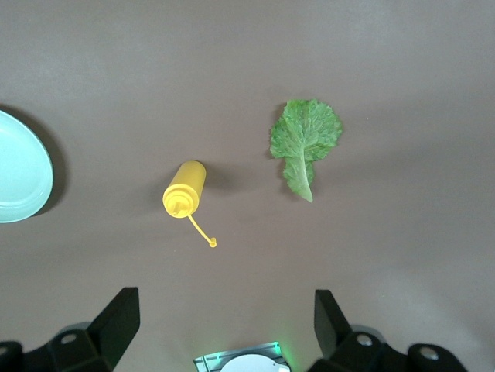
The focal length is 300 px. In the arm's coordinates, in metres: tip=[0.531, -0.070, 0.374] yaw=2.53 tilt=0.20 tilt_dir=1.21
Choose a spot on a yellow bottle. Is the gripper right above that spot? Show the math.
Yellow bottle: at (182, 193)
Where the gripper would land: (229, 155)
Offset right in the image ~ -0.061 m
Offset up in the image ~ -0.018 m
Image right, in the arm's axes = (cos(yaw), sin(yaw)) = (cos(2.53), sin(2.53)) = (-0.819, 0.574)
Image up, in the arm's axes = (-sin(yaw), cos(yaw)) = (-0.574, -0.819)
Move = offset right * image right + offset up * image up = -0.061 * (-0.819, 0.574) + (-0.018) * (-0.574, -0.819) = (0.060, -0.020) m
Target = tip + move = (0.531, -0.070) + (0.060, -0.020) = (0.591, -0.090) m
Distance to move = sqrt(0.060**2 + (-0.020)**2) = 0.063 m
Lined up (within 0.02 m)? 0.063 >= 0.02, so no
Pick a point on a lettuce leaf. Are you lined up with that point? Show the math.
Lettuce leaf: at (306, 131)
Where the gripper would land: (229, 155)
Offset right in the image ~ 0.128 m
Offset up in the image ~ 0.042 m
Image right, in the arm's axes = (cos(yaw), sin(yaw)) = (cos(2.53), sin(2.53)) = (-0.819, 0.574)
Image up, in the arm's axes = (-sin(yaw), cos(yaw)) = (-0.574, -0.819)
Move = offset right * image right + offset up * image up = 0.128 * (-0.819, 0.574) + 0.042 * (-0.574, -0.819) = (-0.129, 0.039) m
Target = tip + move = (0.531, -0.070) + (-0.129, 0.039) = (0.402, -0.031) m
Distance to move = sqrt((-0.129)**2 + 0.039**2) = 0.135 m
Lined up (within 0.02 m)? 0.135 >= 0.02, so no
